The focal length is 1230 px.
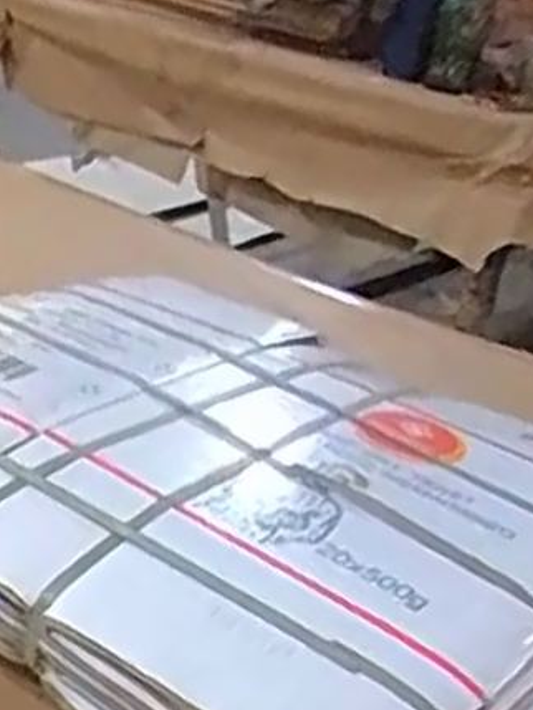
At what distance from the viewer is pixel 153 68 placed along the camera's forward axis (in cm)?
207.8

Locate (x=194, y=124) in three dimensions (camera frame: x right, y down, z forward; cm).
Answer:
(-12.1, -38.1, 206.1)

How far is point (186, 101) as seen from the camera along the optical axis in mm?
2052

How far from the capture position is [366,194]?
1.929m

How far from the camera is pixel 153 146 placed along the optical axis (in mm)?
2130

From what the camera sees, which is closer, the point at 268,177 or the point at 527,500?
the point at 527,500

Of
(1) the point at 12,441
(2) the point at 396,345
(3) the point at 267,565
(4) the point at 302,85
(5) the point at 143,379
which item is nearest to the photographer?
(3) the point at 267,565

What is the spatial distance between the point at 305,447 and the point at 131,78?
1.433m

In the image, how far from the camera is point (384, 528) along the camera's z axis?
0.717m

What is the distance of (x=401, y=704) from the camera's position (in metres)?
0.593

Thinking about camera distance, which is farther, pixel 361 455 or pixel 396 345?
pixel 396 345

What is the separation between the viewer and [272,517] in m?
0.715

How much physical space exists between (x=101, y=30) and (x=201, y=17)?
0.675 ft

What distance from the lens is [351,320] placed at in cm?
139.9

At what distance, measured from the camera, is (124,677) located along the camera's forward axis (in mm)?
606

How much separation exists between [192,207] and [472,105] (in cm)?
52.0

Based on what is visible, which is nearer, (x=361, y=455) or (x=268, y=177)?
(x=361, y=455)

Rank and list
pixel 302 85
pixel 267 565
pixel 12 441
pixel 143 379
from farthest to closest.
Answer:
pixel 302 85, pixel 143 379, pixel 12 441, pixel 267 565

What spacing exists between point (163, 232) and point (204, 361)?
639mm

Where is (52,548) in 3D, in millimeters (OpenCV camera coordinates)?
(-118, 107, 666)

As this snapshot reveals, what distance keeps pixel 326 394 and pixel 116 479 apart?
208 mm

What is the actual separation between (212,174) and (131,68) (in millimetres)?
231

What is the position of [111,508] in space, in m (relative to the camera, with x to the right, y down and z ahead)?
(-0.088, 0.088, 0.694)
